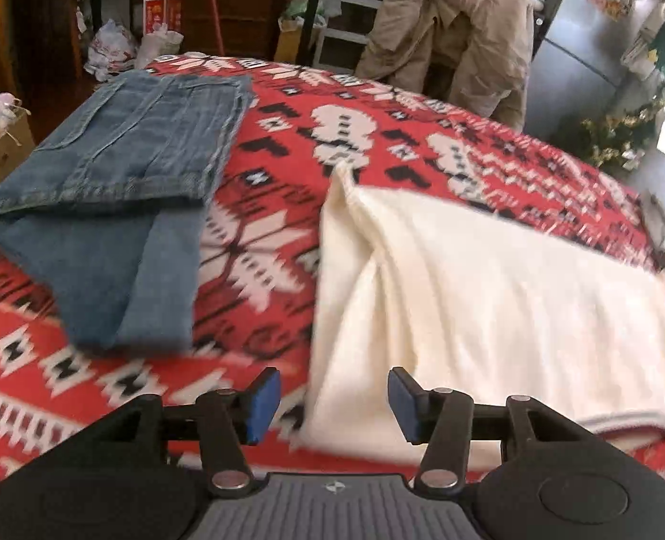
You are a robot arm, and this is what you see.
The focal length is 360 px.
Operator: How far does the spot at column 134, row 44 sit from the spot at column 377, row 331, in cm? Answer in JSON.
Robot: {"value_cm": 203.7}
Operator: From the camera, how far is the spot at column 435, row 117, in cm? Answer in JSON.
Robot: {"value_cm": 41.7}
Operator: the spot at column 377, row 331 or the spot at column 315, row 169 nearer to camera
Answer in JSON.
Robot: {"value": "spot at column 377, row 331"}
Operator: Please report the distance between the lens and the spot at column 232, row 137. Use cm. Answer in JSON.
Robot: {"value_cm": 26.0}
